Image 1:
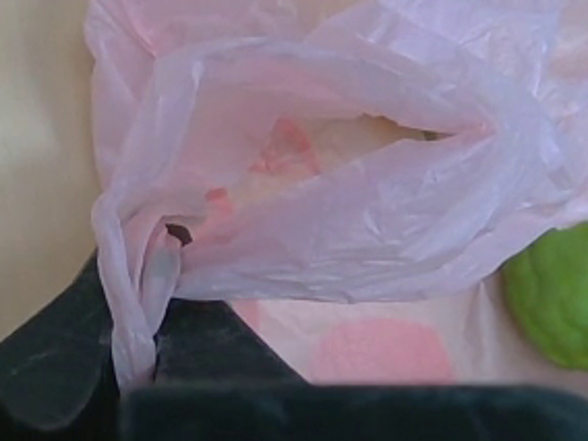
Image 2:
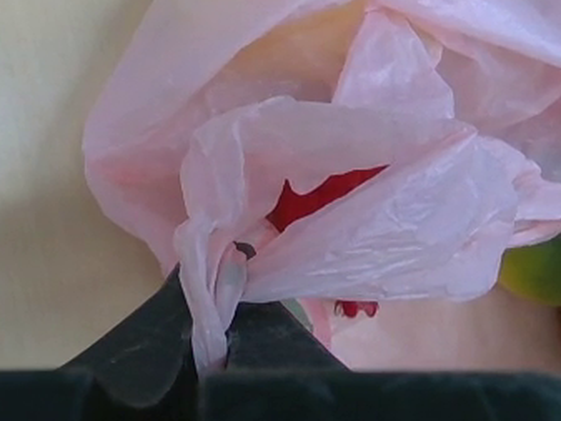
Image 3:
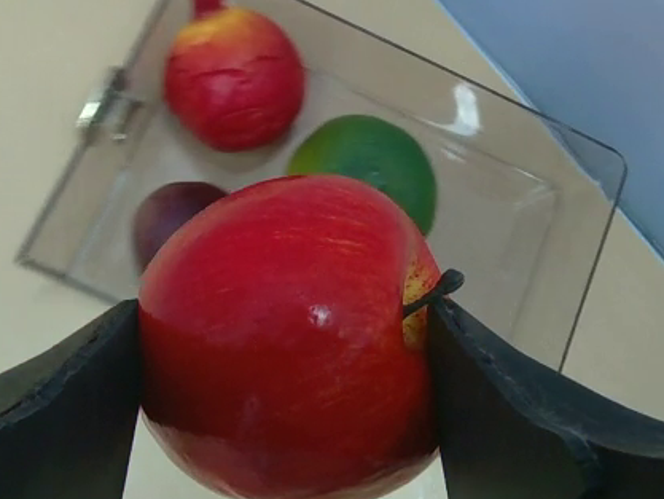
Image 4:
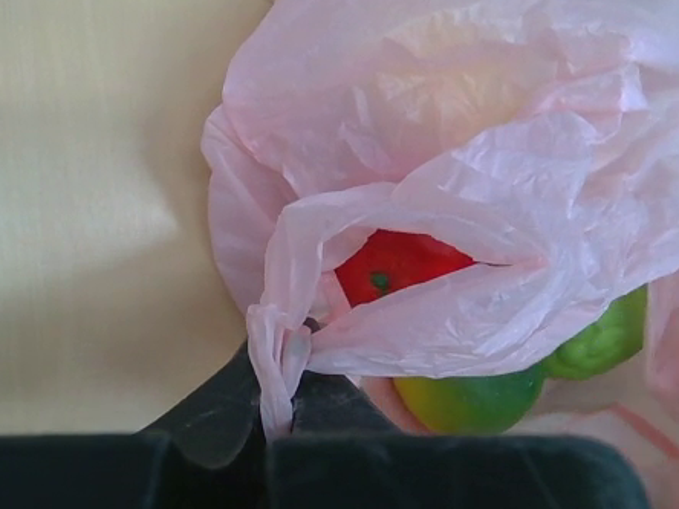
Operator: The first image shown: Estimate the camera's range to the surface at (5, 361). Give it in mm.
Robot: 82 millimeters.
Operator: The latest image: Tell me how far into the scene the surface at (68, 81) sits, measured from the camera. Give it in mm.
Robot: 226 millimeters.
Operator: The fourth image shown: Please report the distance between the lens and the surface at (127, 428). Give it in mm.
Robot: 229 millimeters.
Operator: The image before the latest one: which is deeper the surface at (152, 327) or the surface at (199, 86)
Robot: The surface at (199, 86).
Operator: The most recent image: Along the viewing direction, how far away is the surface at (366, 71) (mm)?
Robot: 203 millimeters.
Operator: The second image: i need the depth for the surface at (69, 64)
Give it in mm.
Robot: 233 millimeters.
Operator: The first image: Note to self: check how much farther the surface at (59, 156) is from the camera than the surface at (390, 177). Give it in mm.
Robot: 134 millimeters.
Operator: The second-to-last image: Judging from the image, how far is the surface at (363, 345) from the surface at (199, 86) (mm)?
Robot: 184 millimeters.
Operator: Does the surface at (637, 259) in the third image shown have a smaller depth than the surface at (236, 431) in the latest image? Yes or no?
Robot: No.
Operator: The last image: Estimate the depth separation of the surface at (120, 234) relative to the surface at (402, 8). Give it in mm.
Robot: 33 millimeters.
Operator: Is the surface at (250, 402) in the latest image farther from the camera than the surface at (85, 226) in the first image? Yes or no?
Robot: No.
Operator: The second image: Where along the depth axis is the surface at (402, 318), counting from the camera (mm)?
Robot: 297 millimeters.
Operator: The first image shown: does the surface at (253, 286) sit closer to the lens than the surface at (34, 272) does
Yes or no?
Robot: Yes.
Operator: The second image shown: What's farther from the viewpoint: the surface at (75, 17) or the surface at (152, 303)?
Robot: The surface at (75, 17).
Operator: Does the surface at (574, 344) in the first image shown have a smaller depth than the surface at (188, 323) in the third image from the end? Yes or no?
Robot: No.
